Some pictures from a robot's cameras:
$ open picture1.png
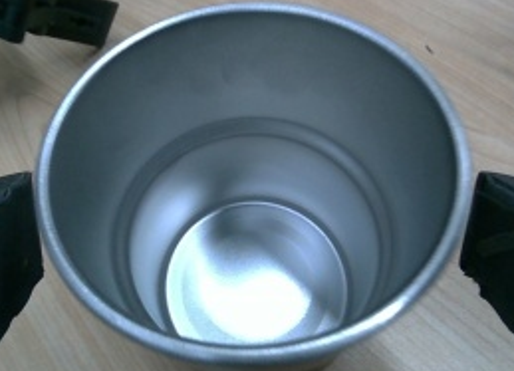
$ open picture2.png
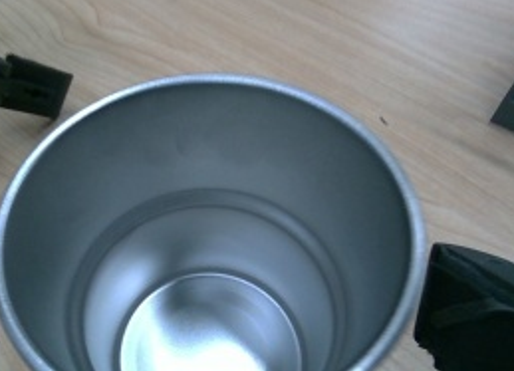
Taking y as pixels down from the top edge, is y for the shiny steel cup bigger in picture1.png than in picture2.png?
no
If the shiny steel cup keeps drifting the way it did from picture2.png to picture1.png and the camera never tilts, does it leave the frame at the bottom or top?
top
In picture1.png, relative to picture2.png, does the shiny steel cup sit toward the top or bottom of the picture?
top
